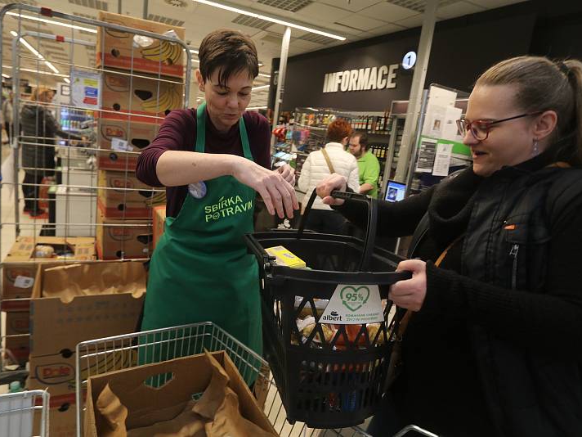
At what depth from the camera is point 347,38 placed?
907 cm

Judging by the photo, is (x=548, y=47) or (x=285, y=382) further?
(x=548, y=47)

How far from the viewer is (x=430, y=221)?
1100 mm

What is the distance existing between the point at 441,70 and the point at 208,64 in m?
6.69

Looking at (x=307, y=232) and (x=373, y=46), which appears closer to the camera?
(x=307, y=232)

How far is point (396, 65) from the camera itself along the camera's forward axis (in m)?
8.07

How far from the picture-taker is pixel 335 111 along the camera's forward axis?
22.7 ft

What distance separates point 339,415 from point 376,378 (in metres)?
0.11

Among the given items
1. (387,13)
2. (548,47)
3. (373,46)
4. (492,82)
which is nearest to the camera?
(492,82)

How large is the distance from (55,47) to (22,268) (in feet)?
48.5

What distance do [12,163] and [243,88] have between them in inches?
61.2

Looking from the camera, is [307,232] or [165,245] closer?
[307,232]

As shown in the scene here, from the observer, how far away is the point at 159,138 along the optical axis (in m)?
1.33

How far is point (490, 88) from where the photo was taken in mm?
996

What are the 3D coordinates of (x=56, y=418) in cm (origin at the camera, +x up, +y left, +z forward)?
(-99, 116, 199)

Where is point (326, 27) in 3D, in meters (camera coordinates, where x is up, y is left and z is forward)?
(4.08, -0.77, 8.39)

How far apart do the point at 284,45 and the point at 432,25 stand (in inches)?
113

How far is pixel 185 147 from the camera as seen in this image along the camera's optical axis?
56.6 inches

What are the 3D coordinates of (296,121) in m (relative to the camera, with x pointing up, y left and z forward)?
(1.72, -0.10, 6.97)

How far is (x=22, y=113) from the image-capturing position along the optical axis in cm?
537

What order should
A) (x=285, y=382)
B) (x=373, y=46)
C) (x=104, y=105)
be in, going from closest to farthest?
1. (x=285, y=382)
2. (x=104, y=105)
3. (x=373, y=46)

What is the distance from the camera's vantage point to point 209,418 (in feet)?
3.05

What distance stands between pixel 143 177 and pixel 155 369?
1.88 ft
